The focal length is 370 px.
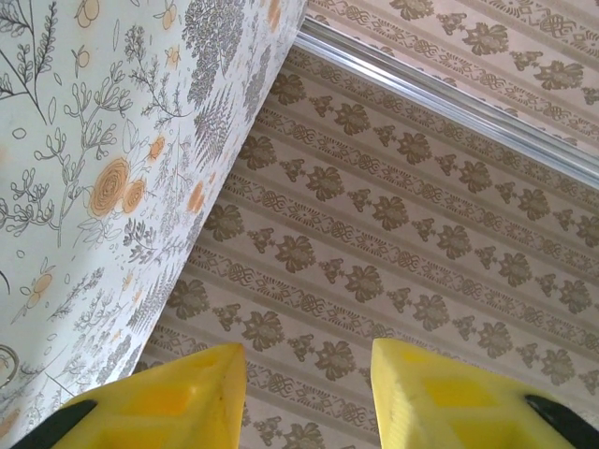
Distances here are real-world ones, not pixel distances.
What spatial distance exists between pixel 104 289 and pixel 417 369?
0.910 feet

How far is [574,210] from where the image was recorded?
74.4 centimetres

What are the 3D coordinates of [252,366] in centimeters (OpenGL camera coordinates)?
(-8.3, -23.3, -60.0)

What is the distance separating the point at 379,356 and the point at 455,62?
69.9cm

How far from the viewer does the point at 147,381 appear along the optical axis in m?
0.072

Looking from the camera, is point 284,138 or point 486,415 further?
point 284,138

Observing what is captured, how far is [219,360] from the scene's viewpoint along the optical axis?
3.14 inches

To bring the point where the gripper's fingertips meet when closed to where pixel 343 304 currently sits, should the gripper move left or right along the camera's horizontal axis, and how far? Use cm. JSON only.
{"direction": "right", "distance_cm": 7.1}

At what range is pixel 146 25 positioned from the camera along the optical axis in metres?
0.186

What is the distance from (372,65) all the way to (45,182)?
657 mm

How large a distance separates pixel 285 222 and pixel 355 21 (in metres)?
0.382

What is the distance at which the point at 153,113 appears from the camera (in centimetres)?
23.8

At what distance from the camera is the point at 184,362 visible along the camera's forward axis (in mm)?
80

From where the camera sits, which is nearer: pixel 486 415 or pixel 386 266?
pixel 486 415

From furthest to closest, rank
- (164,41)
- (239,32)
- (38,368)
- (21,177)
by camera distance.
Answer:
(239,32) > (38,368) > (164,41) > (21,177)

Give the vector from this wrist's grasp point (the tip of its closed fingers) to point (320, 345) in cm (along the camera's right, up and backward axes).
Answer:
(2.9, -17.2, -52.9)

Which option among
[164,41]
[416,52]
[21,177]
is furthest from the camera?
[416,52]

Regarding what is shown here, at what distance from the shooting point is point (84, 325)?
0.913ft

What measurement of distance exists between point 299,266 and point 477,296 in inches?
13.56

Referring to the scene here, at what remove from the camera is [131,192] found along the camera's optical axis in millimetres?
257

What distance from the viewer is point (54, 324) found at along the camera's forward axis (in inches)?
9.02

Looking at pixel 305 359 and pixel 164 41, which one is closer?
pixel 164 41

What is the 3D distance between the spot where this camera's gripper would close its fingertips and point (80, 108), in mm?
152

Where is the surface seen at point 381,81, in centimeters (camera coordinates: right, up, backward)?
(15.6, 28.3, -71.8)

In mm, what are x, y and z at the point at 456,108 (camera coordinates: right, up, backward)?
(303, 229, -715)

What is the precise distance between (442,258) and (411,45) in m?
0.395

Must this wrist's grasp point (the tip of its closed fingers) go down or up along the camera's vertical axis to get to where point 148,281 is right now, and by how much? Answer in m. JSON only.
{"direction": "down", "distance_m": 0.027}
